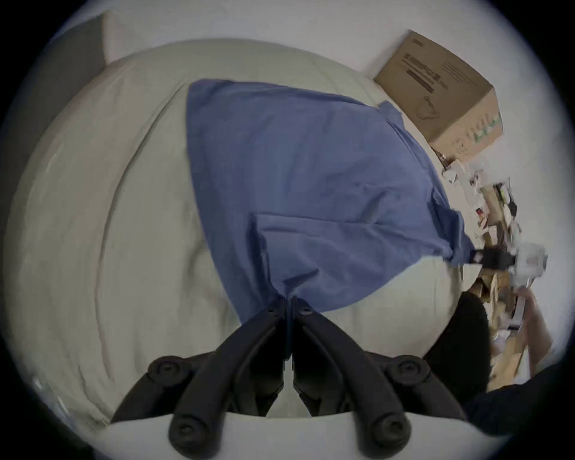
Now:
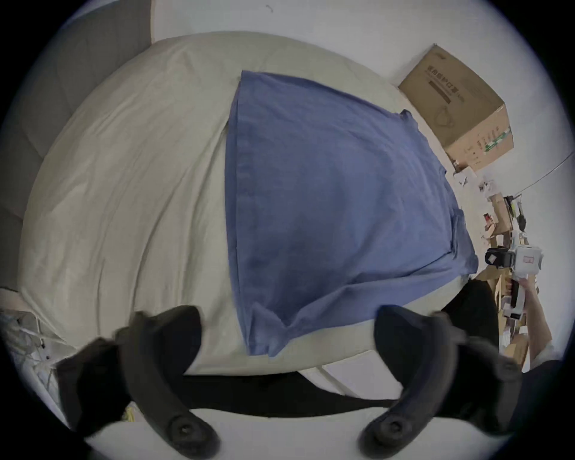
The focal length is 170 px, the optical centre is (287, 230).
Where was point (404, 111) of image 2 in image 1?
[385, 107]
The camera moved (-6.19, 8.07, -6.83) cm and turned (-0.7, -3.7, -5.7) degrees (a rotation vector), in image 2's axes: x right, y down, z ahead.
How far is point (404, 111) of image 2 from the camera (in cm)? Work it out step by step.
In image 1: (385, 107)
Lens distortion: too large to triangulate
Depth ≈ 42.8 cm
